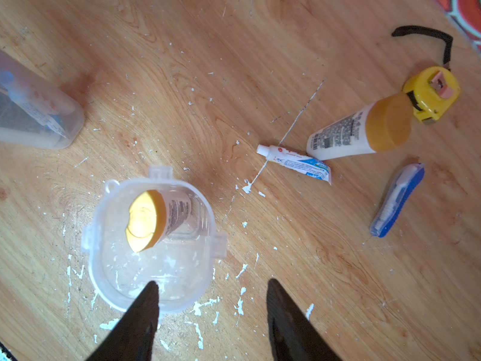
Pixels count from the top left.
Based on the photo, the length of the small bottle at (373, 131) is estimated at 108 millimeters.
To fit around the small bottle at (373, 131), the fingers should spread 37 millimeters.
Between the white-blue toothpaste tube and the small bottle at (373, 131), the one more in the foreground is the small bottle.
